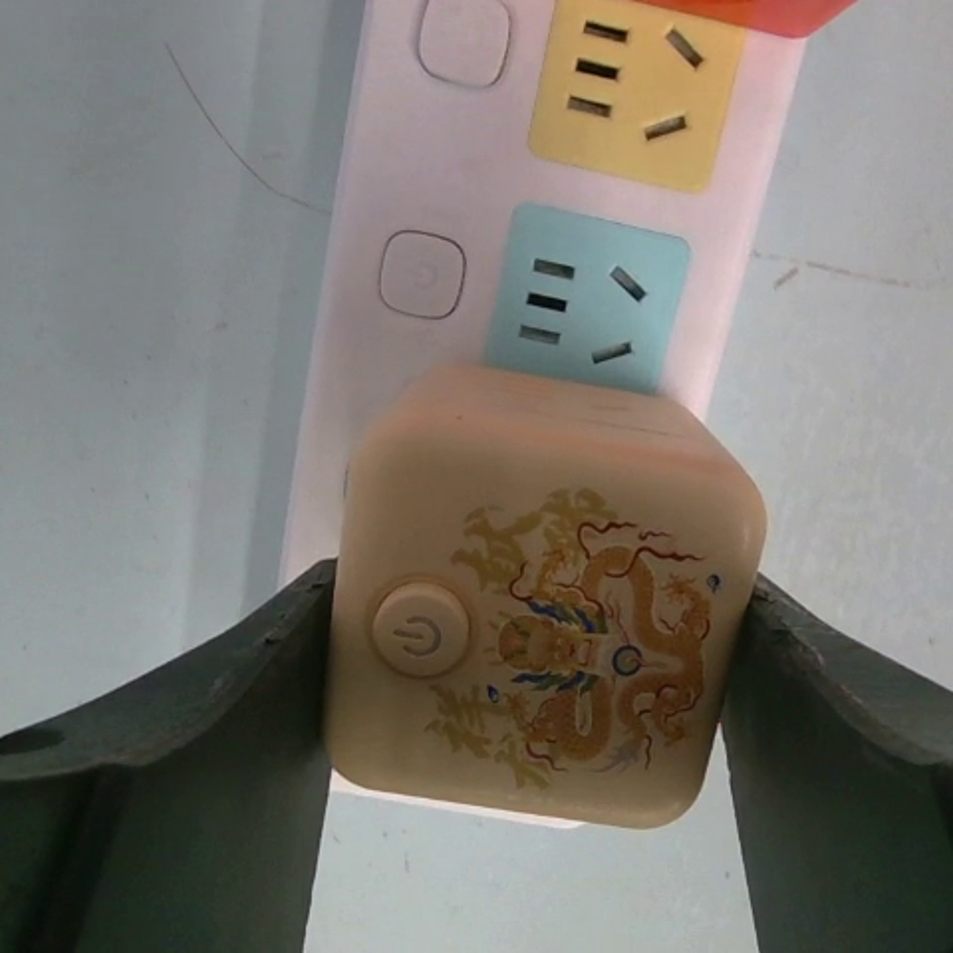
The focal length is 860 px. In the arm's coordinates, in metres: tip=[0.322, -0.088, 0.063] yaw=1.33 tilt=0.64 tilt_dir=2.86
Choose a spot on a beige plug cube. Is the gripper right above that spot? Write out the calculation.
Beige plug cube: pixel (552, 499)
Going straight down, the gripper lands at: (536, 586)
Error right in the image ≈ 0.001 m
Error up in the image ≈ 0.025 m
Image right, in the arm's axes = (cos(yaw), sin(yaw)) = (cos(1.33), sin(1.33)) = (0.238, 0.971)
Image up, in the arm's axes = (-sin(yaw), cos(yaw)) = (-0.971, 0.238)
Move = error right * image right + error up * image up = 0.001 * (0.238, 0.971) + 0.025 * (-0.971, 0.238) = (-0.024, 0.007) m
Goal = tip + move = (0.322, -0.088) + (-0.024, 0.007) = (0.298, -0.081) m
Distance to move = sqrt((-0.024)^2 + 0.007^2) = 0.025 m
Lined up (within 0.02 m)? 0.025 >= 0.02, so no
